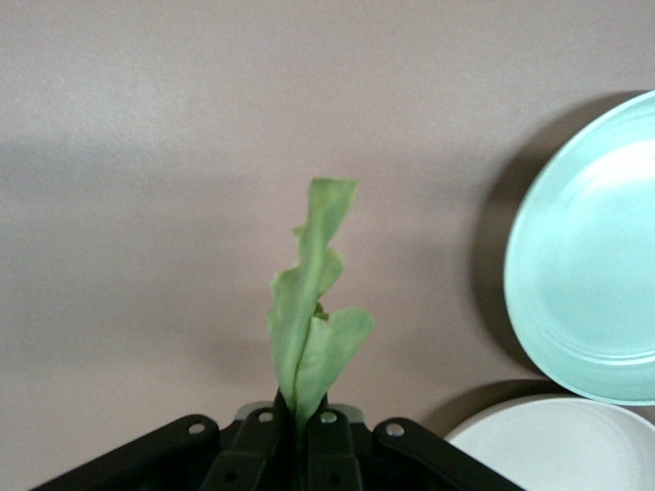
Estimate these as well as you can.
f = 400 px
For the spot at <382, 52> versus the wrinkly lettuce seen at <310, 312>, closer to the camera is the wrinkly lettuce seen at <310, 312>.
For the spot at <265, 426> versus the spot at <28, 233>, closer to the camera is the spot at <265, 426>.
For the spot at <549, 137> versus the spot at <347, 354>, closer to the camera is the spot at <347, 354>.
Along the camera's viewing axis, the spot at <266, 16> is 8.6 inches out.
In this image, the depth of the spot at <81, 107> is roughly 9.0 inches.
